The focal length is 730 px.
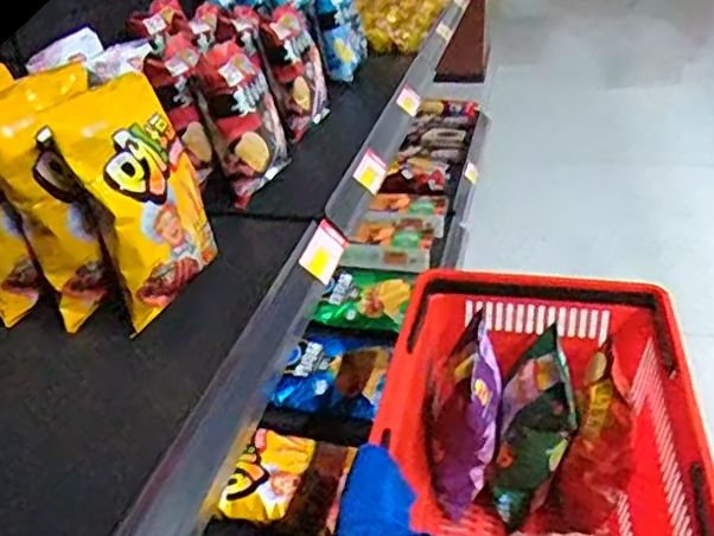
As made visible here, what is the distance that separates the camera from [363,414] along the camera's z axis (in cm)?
96.3

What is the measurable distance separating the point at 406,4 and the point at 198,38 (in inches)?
26.53

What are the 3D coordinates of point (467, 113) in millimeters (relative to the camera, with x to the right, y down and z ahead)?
(278, -388, 1842)

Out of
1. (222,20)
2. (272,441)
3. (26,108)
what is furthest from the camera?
(222,20)

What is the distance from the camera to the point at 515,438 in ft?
2.87

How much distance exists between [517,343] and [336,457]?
0.30 meters

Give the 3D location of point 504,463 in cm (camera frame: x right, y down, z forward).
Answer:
(17.9, 23.6, 88.9)

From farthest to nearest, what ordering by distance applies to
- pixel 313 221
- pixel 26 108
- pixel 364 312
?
pixel 364 312, pixel 313 221, pixel 26 108

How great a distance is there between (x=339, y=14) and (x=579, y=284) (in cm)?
56.1

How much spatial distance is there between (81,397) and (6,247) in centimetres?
18.1

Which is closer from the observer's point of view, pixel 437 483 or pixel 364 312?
pixel 437 483

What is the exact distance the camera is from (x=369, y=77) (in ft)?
4.20

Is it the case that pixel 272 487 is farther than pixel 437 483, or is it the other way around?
pixel 437 483

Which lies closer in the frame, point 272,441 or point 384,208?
point 272,441

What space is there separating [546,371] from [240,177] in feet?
1.38

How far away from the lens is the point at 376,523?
63.9cm

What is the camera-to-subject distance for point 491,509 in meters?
0.90

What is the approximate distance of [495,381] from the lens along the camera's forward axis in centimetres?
88.9

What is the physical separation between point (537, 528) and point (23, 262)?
659mm

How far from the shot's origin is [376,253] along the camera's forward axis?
4.135ft

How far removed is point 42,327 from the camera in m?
0.71

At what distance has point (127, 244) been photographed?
0.59 meters

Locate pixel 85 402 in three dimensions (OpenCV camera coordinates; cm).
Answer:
(-26.8, 13.3, 72.7)
